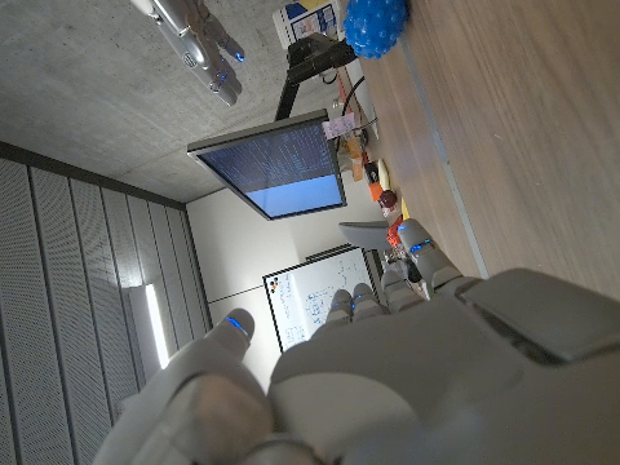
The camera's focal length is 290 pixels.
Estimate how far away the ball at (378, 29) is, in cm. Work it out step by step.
Physical span ≈ 5.6 cm
Edges: (345, 29), (403, 29)
Apparent span = 403 - 345 = 58 px
Depth = focal length × physical span / apparent span = 290 × 5.6 / 58 = 28.0 cm
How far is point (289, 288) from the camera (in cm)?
212.5
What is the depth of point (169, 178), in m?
2.178
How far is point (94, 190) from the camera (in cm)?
180.2
